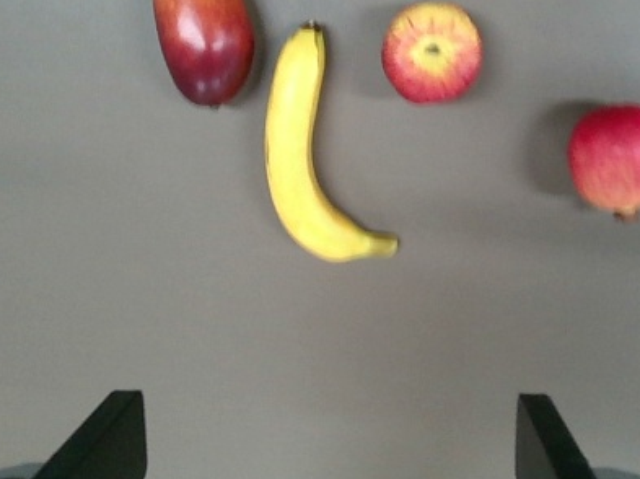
Against the banana @ column 305, row 157, is the apple @ column 433, row 52 positioned right or left in this shot? Answer: Right.
To get the apple @ column 433, row 52 to the banana @ column 305, row 157, which way does it have to go in the frame: down or up? Answer: Down.
